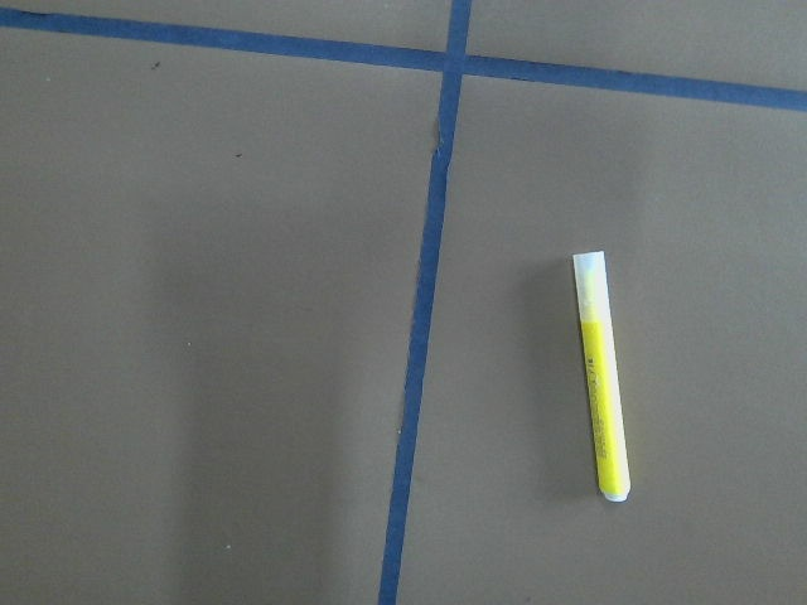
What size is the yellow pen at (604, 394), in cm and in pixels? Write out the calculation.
True size: about 13.4 cm
Edge pixels: (588, 254), (616, 500)
Size in pixels = sqrt((616 - 588)^2 + (500 - 254)^2) = 248 px
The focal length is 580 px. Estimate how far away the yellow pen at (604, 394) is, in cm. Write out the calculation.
Depth = focal length * true size / size in pixels = 580 * 13.4 / 248 = 31.3 cm
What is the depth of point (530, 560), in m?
0.324
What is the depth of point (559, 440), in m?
0.320
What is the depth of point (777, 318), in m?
0.312
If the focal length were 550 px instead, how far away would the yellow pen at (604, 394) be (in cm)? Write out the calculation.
Depth = focal length * true size / size in pixels = 550 * 13.4 / 248 = 29.7 cm
